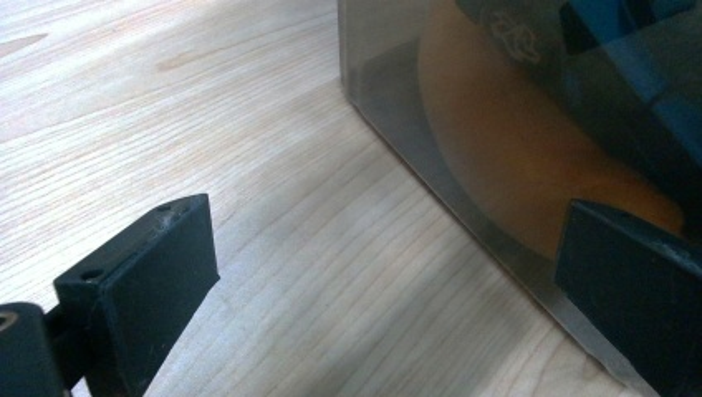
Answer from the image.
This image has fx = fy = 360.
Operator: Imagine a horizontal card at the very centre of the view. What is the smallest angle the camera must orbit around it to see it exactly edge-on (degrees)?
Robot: 62
